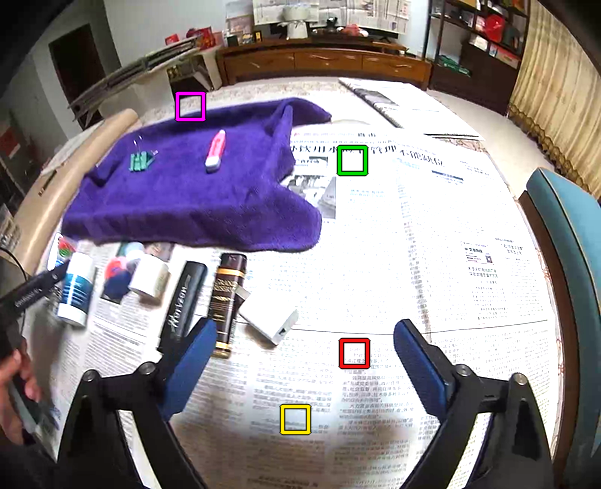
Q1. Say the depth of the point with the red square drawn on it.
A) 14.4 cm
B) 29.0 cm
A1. A) 14.4 cm

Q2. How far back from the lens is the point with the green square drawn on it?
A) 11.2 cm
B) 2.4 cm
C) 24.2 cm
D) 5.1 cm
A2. C) 24.2 cm

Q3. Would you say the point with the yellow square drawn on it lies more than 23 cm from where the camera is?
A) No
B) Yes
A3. A) No

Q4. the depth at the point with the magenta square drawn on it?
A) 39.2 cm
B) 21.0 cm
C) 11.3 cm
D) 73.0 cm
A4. A) 39.2 cm

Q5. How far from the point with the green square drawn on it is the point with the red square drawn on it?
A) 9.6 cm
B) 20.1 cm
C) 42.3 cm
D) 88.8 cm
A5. B) 20.1 cm

